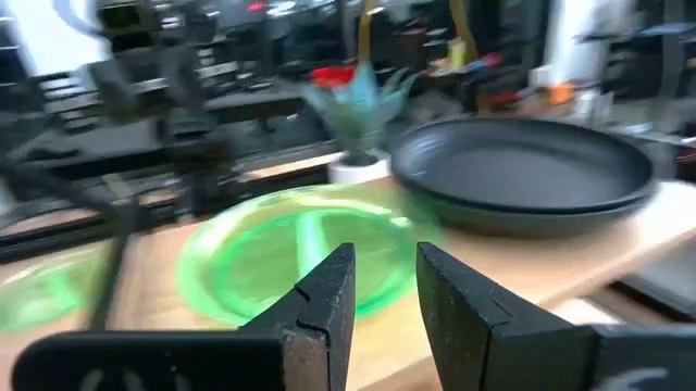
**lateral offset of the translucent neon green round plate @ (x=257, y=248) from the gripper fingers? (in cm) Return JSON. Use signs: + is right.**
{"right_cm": -8.0}

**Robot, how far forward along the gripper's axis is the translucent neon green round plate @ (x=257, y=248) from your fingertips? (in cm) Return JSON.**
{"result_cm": 12.5}

